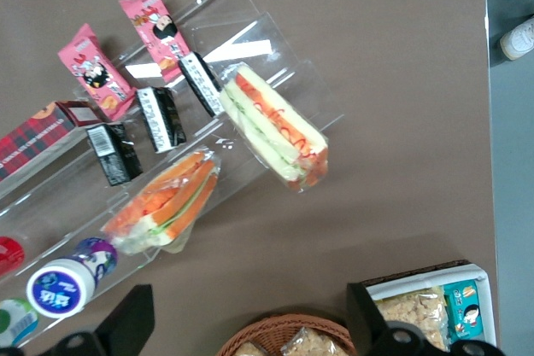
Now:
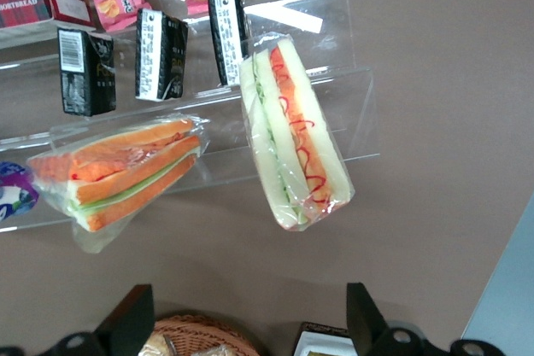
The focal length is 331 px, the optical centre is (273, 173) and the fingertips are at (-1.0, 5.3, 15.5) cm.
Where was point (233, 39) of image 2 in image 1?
[206, 82]
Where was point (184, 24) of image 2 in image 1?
[167, 89]
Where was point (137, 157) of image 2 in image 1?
[178, 185]
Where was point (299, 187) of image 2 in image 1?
[290, 151]
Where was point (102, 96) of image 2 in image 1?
[131, 163]
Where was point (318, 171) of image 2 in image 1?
[298, 136]
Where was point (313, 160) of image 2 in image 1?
[292, 132]
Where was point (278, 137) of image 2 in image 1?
[264, 129]
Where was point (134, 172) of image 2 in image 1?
[180, 195]
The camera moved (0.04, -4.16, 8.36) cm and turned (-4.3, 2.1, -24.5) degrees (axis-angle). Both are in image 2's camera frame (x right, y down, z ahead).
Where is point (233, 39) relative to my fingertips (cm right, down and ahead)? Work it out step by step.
Same point in image 1: (206, 82)
Lens distortion: small
Corrected for the turn = (206, 82) rotated by (4.3, -2.1, 24.5) degrees = (242, 32)
Parallax in x = 242 - 233 = 9 px, too small to triangulate
Depth by eye ~ 27.3 cm
Right of the camera = (x - centre x) * depth / focal length = (233 - 273) * 27.3 / 331 = -3.3 cm
Down from the camera = (y - centre y) * depth / focal length = (39 - 173) * 27.3 / 331 = -11.1 cm
From the fingertips = (right, down, depth) - fingertips = (-3.3, -11.1, 27.3) - (-1.0, 5.3, 15.5) = (-2.3, -16.4, 11.8) cm
Between the fingers? no
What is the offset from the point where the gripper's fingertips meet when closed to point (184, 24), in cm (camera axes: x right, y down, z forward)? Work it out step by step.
Same point in image 1: (167, 89)
Lens distortion: small, but there's too little parallax to triangulate reliably
Depth by eye ~ 30.4 cm
Right of the camera ~ -8.3 cm
Down from the camera ~ -13.9 cm
From the fingertips = (right, down, depth) - fingertips = (-8.3, -13.9, 30.4) - (-1.0, 5.3, 15.5) = (-7.3, -19.2, 14.9) cm
Between the fingers? no
